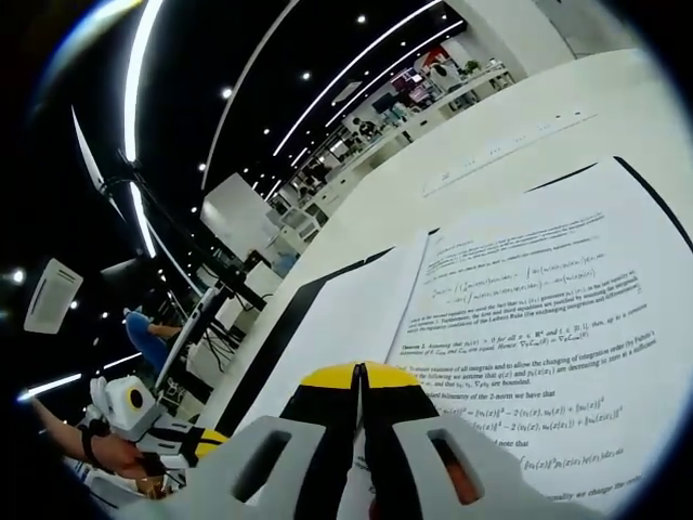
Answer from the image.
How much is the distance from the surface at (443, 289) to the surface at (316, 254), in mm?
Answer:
The real-world distance between the surface at (443, 289) and the surface at (316, 254) is approximately 439 mm.
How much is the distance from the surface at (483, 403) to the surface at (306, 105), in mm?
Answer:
The real-world distance between the surface at (483, 403) and the surface at (306, 105) is approximately 5587 mm.
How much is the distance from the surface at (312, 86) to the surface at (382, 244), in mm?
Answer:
The real-world distance between the surface at (312, 86) and the surface at (382, 244) is approximately 5021 mm.
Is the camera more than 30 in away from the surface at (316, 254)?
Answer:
no
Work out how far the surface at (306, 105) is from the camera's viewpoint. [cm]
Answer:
From the viewpoint of this photo, the surface at (306, 105) is 415.1 cm away.
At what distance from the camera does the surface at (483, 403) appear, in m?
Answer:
The distance from the camera to the surface at (483, 403) is 0.073 m.
